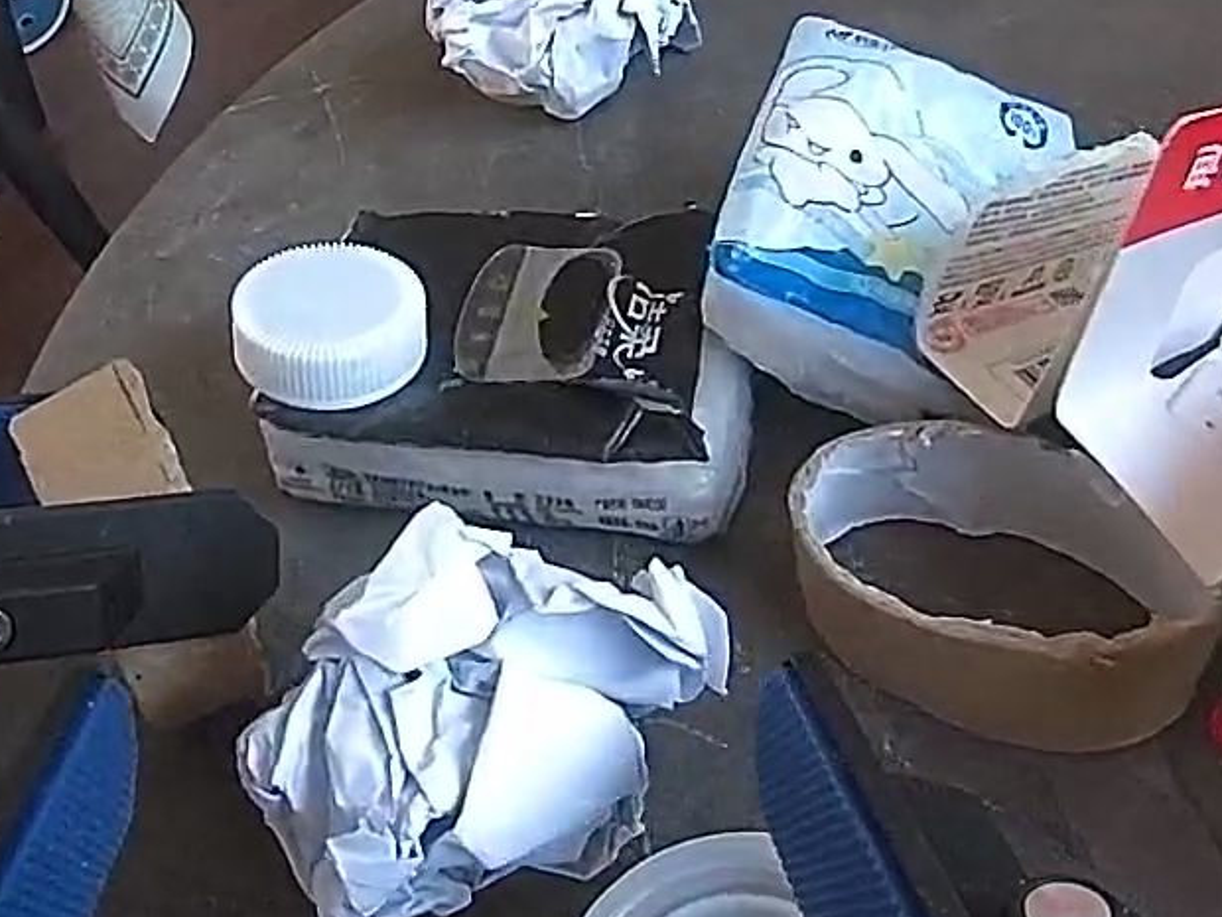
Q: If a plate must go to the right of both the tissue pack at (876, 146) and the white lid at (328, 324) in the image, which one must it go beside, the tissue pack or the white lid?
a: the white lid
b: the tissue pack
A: b
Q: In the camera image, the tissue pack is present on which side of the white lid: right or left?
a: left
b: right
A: b
